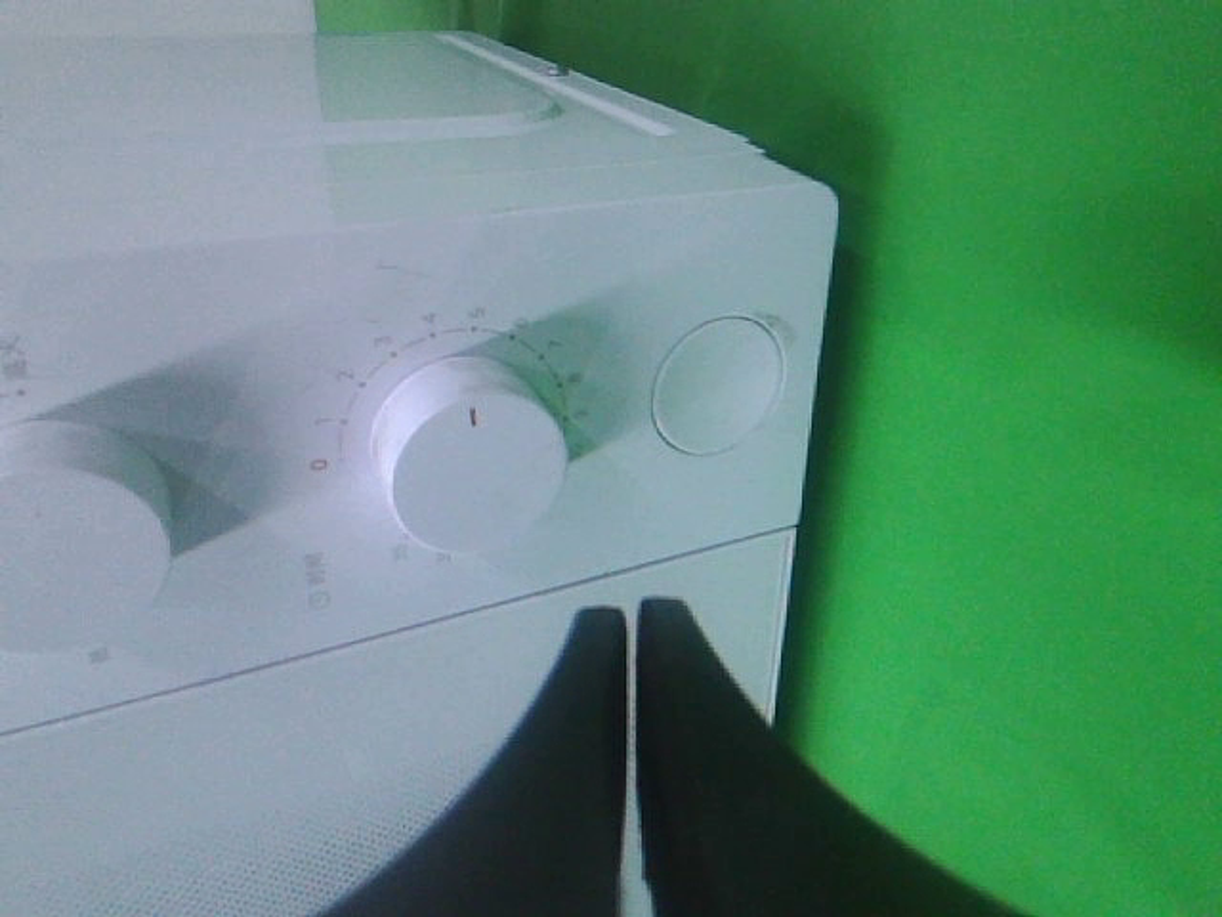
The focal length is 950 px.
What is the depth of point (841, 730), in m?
0.260
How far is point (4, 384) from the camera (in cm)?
16.1
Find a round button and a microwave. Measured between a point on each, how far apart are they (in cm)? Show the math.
Round button: pixel (716, 384), depth ~ 21.4 cm
Microwave: pixel (382, 170), depth ~ 20.7 cm
Difference in the image plane ~ 8.6 cm
Depth difference = 21.4 - 20.7 = 0.7 cm
Total distance = sqrt(difference in the image plane**2 + depth difference**2) = sqrt(8.6**2 + 0.7**2) = 8.6 cm
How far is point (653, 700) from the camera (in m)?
0.090
